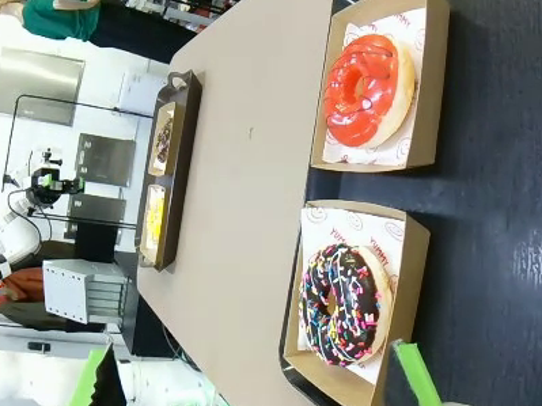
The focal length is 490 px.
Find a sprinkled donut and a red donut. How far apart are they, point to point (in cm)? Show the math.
Sprinkled donut: pixel (344, 277), depth ≈ 35.6 cm
Red donut: pixel (371, 79), depth ≈ 36.9 cm
Difference across the image ≈ 15.6 cm
Depth difference = 36.9 - 35.6 = 1.3 cm
Total distance = √(difference across the image² + depth difference²) = √(15.6² + 1.3²) = 15.7 cm
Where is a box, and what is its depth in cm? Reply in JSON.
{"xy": [410, 147], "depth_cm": 32.4}
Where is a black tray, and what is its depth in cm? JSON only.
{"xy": [510, 201], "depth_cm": 26.8}
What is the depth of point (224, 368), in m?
0.642
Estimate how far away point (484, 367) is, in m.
0.268
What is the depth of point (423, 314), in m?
0.325
